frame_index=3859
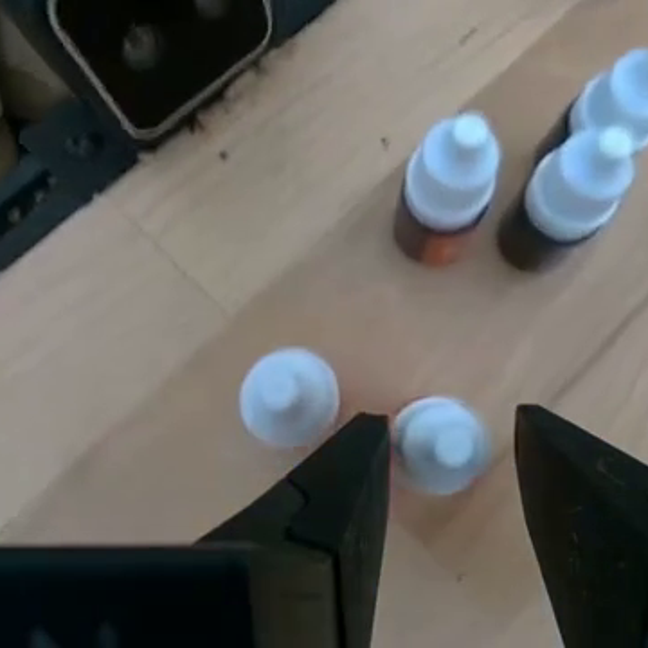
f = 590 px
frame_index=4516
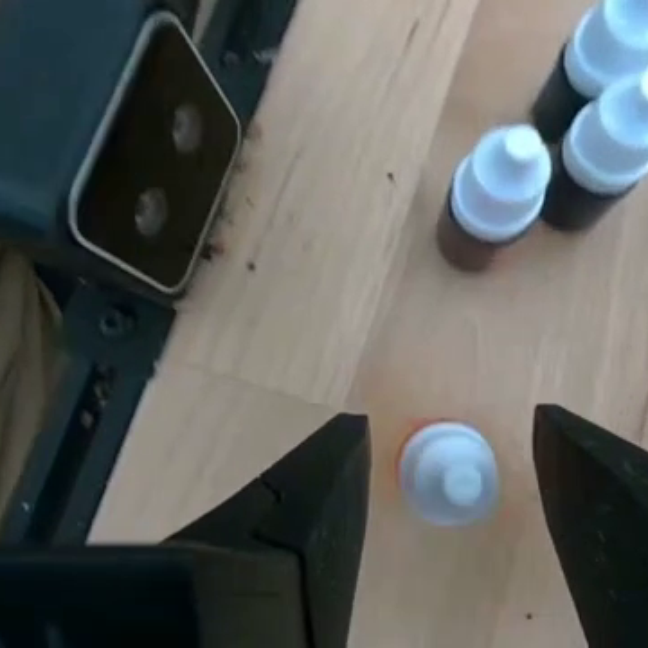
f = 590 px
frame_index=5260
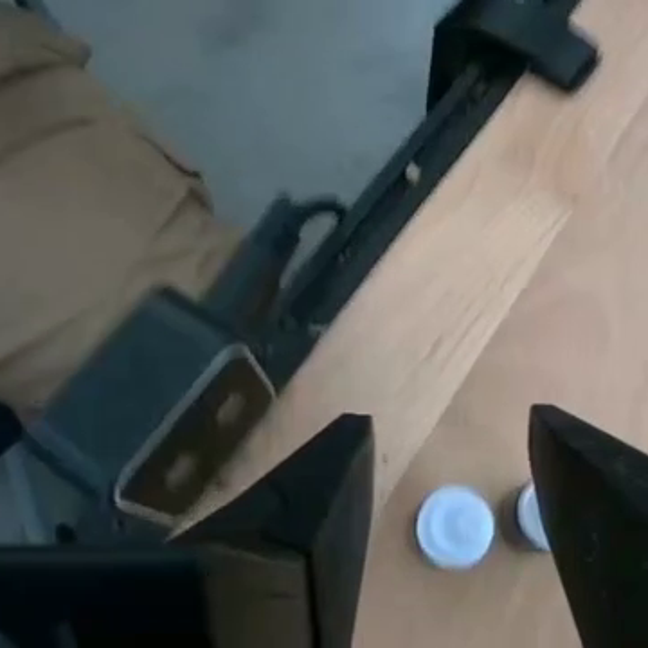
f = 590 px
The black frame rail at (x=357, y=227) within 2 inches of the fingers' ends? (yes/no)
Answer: no
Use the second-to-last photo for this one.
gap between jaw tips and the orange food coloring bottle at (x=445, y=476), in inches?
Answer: approximately 0.4 inches
